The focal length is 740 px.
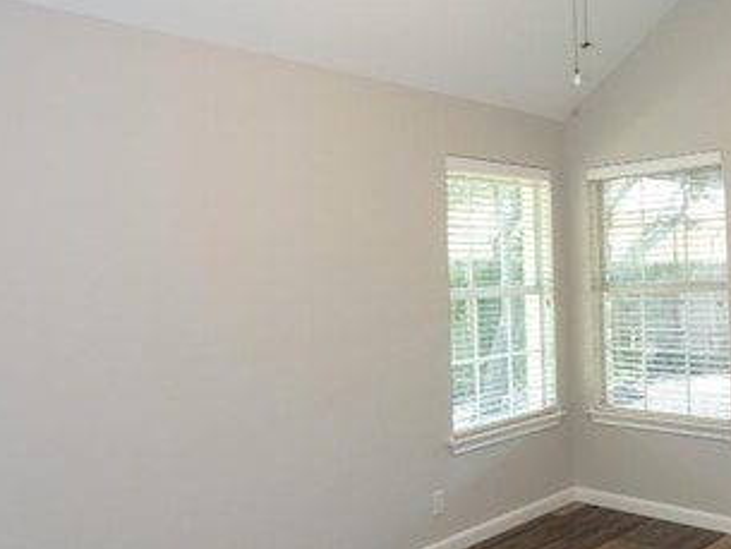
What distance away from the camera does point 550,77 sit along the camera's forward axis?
4.01 metres

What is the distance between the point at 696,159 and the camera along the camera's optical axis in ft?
12.2

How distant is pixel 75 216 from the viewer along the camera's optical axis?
110 inches

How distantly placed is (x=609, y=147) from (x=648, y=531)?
85.2 inches

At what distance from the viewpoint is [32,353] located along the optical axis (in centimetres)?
271

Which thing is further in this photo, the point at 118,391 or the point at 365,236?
the point at 365,236

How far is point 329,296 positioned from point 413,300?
1.62 ft

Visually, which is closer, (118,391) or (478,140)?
(118,391)

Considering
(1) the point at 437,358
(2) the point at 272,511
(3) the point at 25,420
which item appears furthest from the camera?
(1) the point at 437,358

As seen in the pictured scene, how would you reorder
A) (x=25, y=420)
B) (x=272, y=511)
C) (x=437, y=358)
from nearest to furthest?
(x=25, y=420), (x=272, y=511), (x=437, y=358)

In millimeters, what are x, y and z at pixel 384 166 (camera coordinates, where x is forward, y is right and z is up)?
(3612, 108, 521)

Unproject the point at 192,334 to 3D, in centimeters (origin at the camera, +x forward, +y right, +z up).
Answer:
(304, -62, -22)

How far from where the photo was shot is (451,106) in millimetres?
3875

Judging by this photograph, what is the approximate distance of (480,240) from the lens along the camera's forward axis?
408cm

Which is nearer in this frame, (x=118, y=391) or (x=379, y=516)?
(x=118, y=391)

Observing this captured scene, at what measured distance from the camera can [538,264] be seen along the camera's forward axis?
4.33m

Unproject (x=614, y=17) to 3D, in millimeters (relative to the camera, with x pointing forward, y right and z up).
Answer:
(3712, 1314, 1363)

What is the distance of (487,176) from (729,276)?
142 cm

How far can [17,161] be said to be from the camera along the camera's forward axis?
2680 millimetres

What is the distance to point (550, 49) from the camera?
3.81 m

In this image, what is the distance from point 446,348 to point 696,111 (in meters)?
1.85

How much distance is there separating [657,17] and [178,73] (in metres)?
2.52

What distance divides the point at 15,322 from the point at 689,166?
10.2ft
